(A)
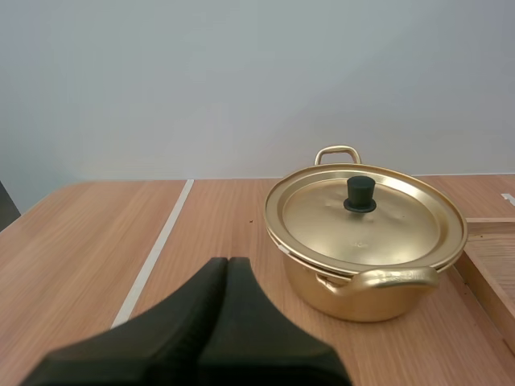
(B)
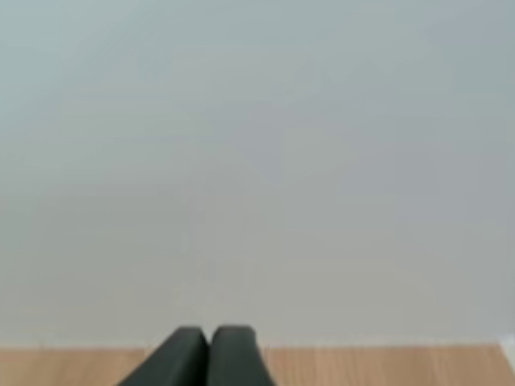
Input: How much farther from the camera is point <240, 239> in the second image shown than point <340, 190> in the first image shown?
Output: 17.4cm
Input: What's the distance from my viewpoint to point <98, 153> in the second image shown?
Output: ~46.3cm
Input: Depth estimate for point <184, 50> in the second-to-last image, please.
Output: ~39.6cm
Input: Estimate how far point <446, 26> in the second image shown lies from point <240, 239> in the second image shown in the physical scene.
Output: ~19.9cm
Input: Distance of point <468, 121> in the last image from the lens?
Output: ~43.8cm
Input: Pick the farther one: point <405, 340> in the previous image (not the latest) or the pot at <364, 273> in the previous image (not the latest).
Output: point <405, 340> in the previous image (not the latest)
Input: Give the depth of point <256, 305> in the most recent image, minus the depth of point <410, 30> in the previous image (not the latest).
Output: 12.7cm
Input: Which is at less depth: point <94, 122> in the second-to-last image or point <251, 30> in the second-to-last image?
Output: point <251, 30> in the second-to-last image
